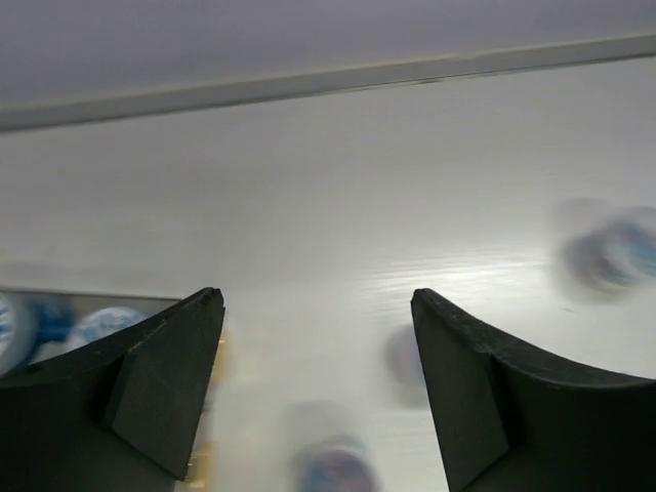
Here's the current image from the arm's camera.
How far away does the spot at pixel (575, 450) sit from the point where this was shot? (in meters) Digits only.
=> 0.055
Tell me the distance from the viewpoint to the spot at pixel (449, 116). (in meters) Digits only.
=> 0.401
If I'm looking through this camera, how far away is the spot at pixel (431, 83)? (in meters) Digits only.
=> 0.415
